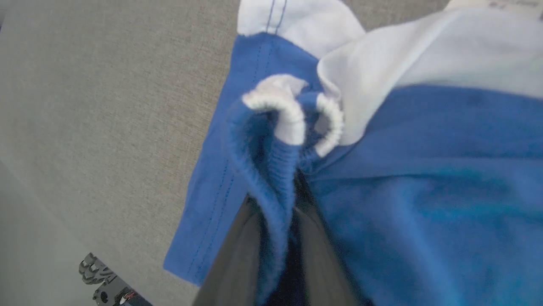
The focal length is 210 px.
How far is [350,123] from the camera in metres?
0.094

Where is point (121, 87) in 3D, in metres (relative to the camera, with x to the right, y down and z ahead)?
(-0.108, -0.047, 0.150)

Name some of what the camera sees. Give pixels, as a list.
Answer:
- ribbed waistband [275, 170]

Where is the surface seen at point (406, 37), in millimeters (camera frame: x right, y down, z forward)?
(56, -47, 85)

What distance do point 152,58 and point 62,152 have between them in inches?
4.99

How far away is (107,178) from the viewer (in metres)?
0.158

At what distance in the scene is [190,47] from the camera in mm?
131

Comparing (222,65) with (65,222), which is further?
(65,222)

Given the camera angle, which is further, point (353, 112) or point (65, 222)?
point (65, 222)

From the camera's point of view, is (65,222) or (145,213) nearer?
(145,213)

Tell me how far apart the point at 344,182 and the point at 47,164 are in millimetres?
261

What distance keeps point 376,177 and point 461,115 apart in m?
0.043

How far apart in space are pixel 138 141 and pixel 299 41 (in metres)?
0.123

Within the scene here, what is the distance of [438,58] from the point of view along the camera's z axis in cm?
8.6

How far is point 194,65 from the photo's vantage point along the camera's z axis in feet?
0.425

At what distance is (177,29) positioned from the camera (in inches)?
5.30

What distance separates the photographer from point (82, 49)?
0.549ft

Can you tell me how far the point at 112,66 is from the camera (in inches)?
6.05
